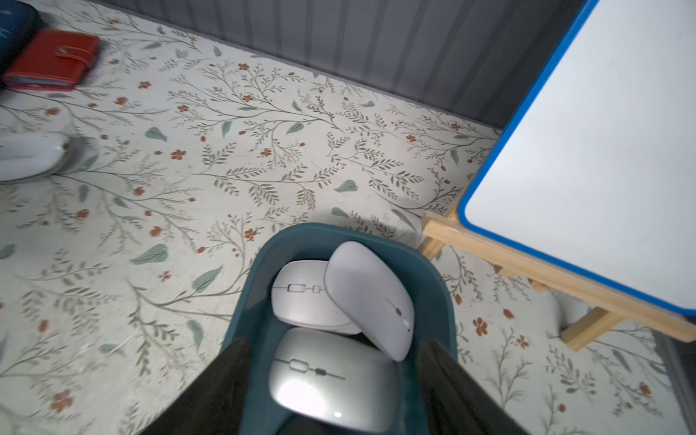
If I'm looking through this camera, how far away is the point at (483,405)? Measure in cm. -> Roughly 6.5 cm from the viewpoint.
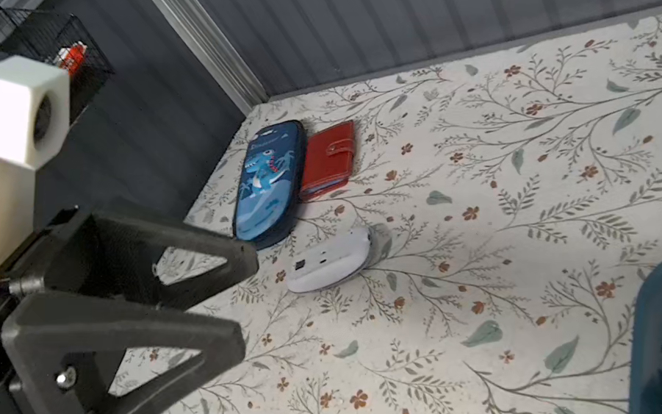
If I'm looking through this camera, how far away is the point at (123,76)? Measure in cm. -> Roughly 79.5 cm from the viewpoint.
